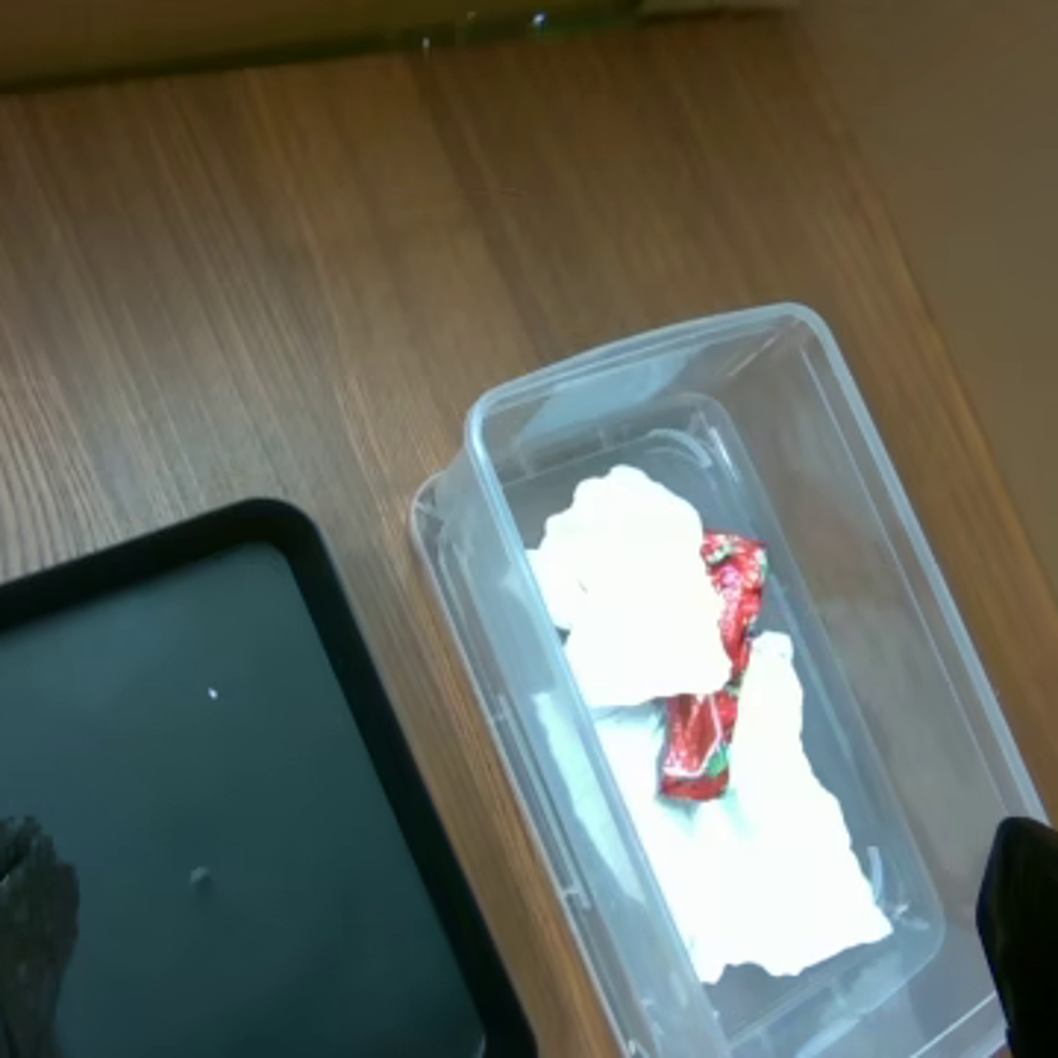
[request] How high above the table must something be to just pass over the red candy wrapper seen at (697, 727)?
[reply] 43 millimetres
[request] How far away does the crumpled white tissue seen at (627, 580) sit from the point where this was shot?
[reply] 453 millimetres
